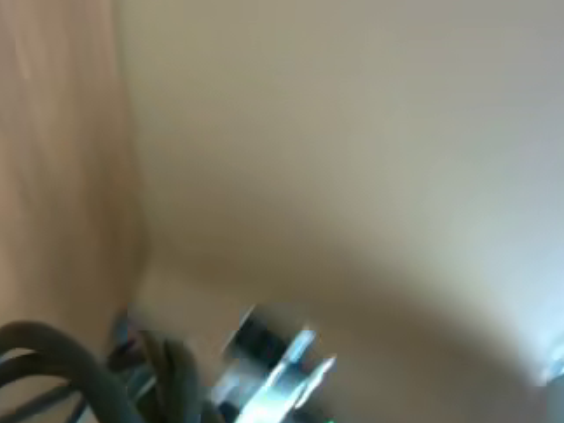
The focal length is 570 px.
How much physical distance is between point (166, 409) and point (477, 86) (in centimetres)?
58.9

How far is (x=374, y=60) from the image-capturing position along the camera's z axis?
612mm

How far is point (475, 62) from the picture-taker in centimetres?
58.8

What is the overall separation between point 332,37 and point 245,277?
54.8cm

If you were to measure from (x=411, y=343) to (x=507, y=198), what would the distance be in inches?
17.62

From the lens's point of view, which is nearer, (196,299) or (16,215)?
(16,215)

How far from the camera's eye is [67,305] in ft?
2.35

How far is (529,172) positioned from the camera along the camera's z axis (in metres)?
0.69

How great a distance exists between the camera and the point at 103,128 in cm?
68.5

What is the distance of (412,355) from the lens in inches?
42.85

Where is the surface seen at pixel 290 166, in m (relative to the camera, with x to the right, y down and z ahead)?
(0.008, -0.059, 0.774)

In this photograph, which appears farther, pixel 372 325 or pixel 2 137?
pixel 372 325

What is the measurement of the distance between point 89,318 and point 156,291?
27.4cm

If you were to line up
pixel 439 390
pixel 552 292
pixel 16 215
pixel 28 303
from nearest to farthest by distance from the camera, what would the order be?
pixel 16 215 → pixel 28 303 → pixel 552 292 → pixel 439 390

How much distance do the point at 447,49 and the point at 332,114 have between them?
148 millimetres

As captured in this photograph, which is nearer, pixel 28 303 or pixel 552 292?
pixel 28 303

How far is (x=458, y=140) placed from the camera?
26.56 inches

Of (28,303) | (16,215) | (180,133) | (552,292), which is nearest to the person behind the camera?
(16,215)

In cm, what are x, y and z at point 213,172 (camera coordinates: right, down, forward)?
(-10.1, -5.7, 81.7)

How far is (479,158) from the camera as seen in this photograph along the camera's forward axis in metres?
0.69

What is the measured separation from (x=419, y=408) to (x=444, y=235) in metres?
0.39

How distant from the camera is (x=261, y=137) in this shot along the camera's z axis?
740 mm

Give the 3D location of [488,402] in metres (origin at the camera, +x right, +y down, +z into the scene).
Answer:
(0.358, 0.340, 1.064)
